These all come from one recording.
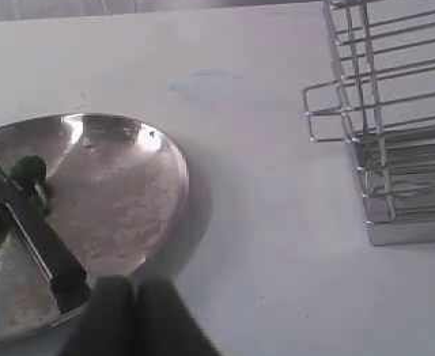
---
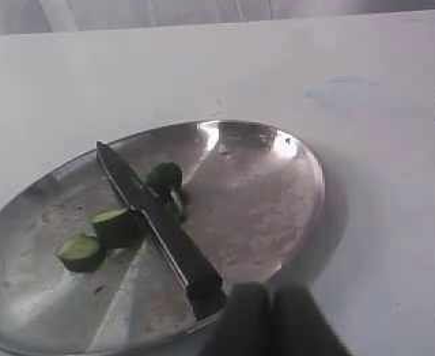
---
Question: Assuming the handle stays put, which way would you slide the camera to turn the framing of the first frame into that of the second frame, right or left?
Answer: Left.

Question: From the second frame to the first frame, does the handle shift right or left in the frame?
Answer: Left.

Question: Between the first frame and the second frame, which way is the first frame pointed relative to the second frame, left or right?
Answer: Right.

